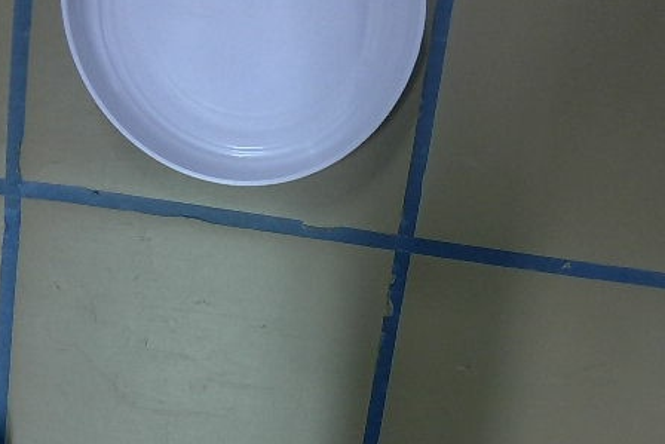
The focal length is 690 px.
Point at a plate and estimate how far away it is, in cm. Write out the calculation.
Pixel: (247, 64)
Edges: (77, 66), (413, 66)
Span in the image = 413 − 77 = 336 px
Real span ≈ 18.8 cm
Distance from the camera = focal length × real span / span in the image = 690 × 18.8 / 336 = 38.6 cm
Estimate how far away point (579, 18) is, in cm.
40.3
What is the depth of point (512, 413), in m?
0.449
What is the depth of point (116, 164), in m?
0.418
